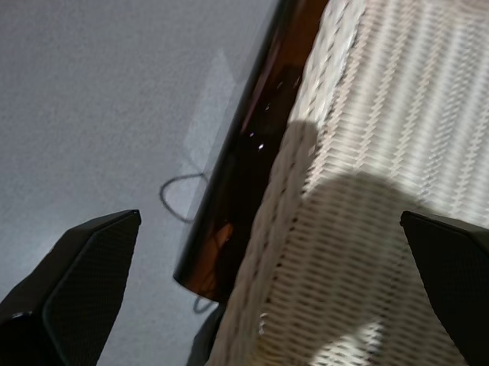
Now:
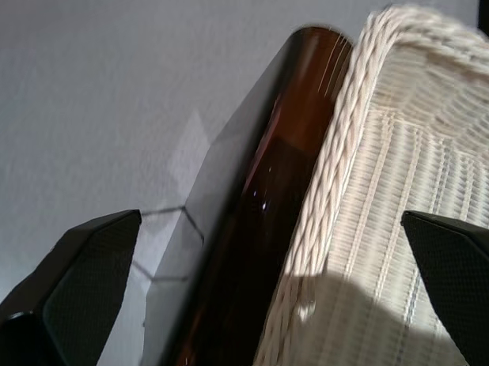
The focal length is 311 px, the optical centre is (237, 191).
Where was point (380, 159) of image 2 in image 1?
[394, 42]
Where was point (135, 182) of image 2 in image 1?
[166, 123]
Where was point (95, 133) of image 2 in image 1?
[125, 80]
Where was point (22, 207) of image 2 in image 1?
[68, 153]
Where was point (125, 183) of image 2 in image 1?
[157, 125]
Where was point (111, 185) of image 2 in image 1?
[145, 128]
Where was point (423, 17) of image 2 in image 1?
out of view
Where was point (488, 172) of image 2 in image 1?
out of view
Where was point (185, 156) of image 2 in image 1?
[212, 95]
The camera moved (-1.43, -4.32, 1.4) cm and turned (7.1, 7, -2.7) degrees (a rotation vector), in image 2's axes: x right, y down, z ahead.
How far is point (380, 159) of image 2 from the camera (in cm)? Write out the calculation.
Same point in image 1: (394, 42)
Lens distortion: small
Corrected for the turn = (394, 42) rotated by (-7.1, -7, 2.7) degrees = (348, 99)
Parallax in y = 99 - 159 = -60 px
Pixels from centre = 99 - 191 = -92 px
Depth = (focal length * move down - pixels from centre * move ahead) / parallax = (311 * (-4.32) - (-92) * 1.4) / (-60) = (-1343.52 - (-128.8)) / (-60) = -1214.72 / (-60) = 20.2 cm
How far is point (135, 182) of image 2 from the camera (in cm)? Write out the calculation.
Same point in image 1: (166, 123)
Lens distortion: small
Corrected for the turn = (166, 123) rotated by (-7.1, -7, 2.7) degrees = (129, 157)
Parallax in y = 157 - 182 = -25 px
Pixels from centre = 157 - 191 = -34 px
Depth = (focal length * move down - pixels from centre * move ahead) / parallax = (311 * (-4.32) - (-34) * 1.4) / (-25) = (-1343.52 - (-47.6)) / (-25) = -1295.92 / (-25) = 51.8 cm
